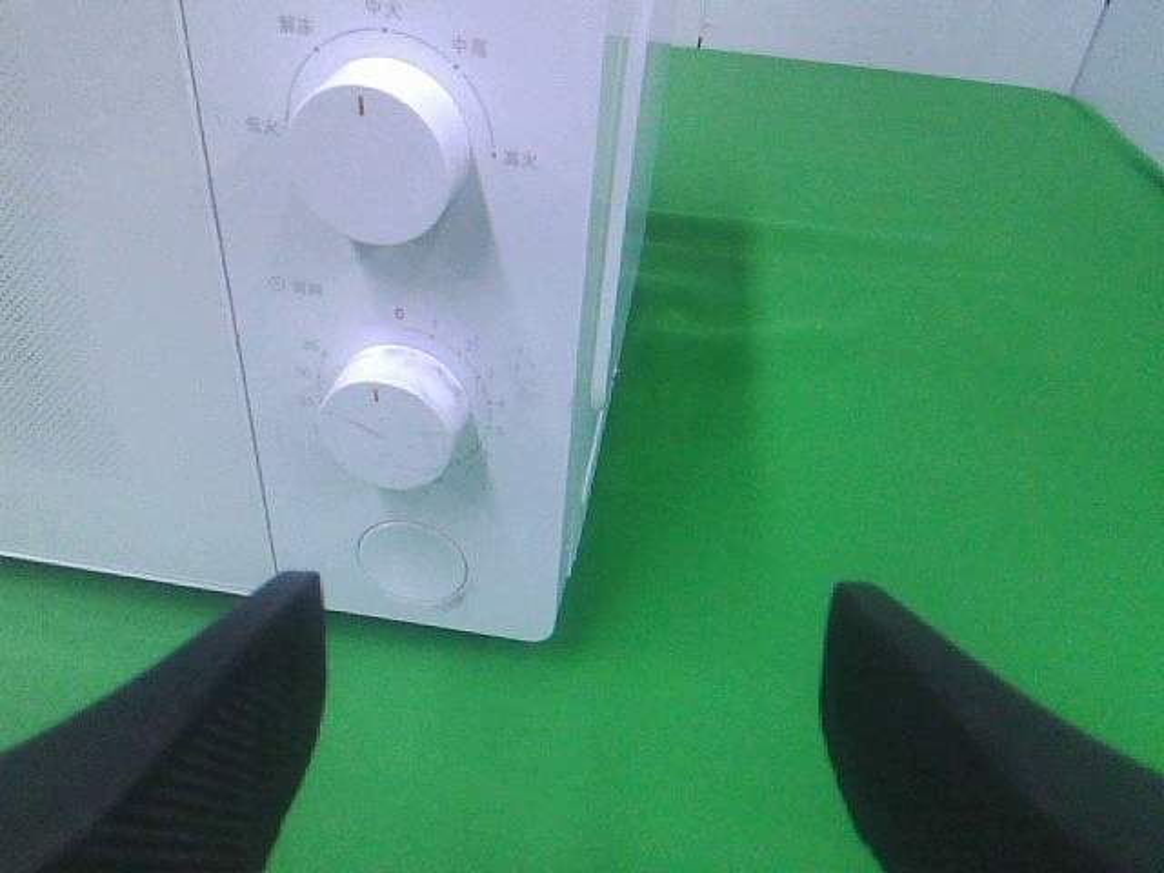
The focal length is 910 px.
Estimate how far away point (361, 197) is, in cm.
20.3
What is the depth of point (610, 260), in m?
0.294
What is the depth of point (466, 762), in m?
0.280
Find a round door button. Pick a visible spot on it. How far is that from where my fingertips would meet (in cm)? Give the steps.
Where the fingertips would meet: at (584, 638), depth ~ 12.0 cm
Round door button: at (413, 559), depth ~ 28.6 cm
Forward = object depth - fingertip depth = 28.6 - 12.0 = 16.6 cm
Right of the fingertips ~ -5.3 cm
Down from the fingertips ~ 1.8 cm
Distance = sqrt(forward**2 + right**2 + down**2) = sqrt(16.6**2 + (-5.3)**2 + 1.8**2) = 17.5 cm
